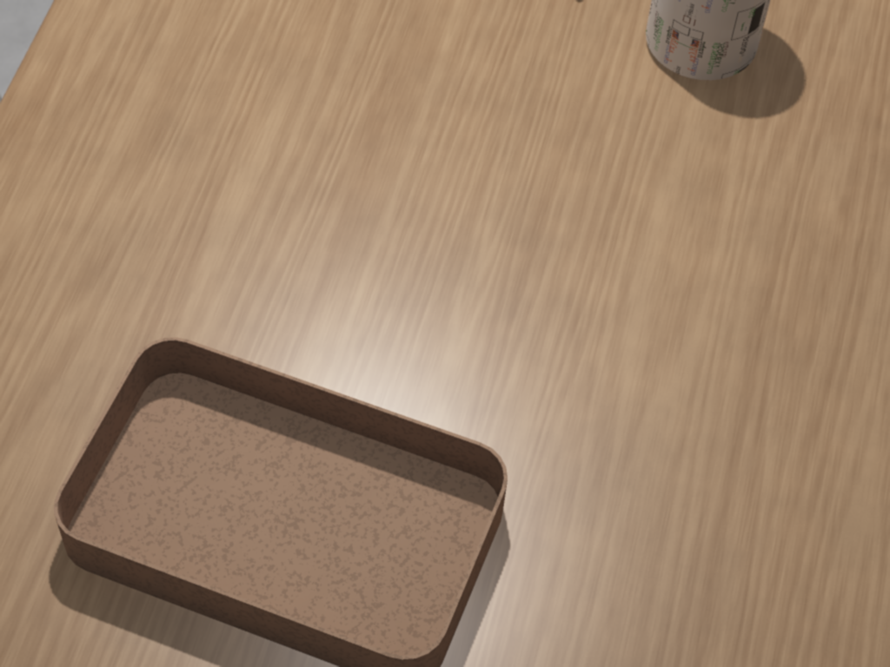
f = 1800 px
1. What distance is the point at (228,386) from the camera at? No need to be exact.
111 cm
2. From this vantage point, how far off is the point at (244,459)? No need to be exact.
109 cm
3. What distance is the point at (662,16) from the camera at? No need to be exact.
124 cm
